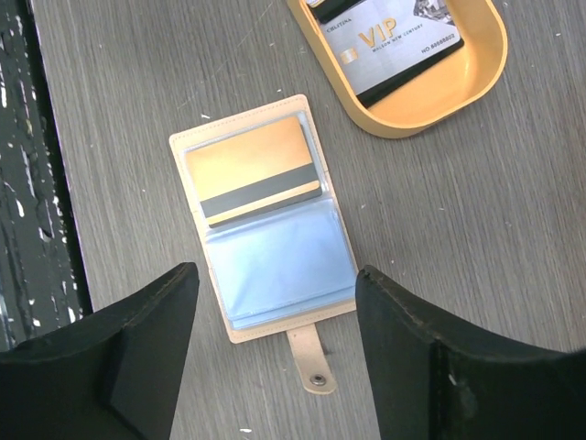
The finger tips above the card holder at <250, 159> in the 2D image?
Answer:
no
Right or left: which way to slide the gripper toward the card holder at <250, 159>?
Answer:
left
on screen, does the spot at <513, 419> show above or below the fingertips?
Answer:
below
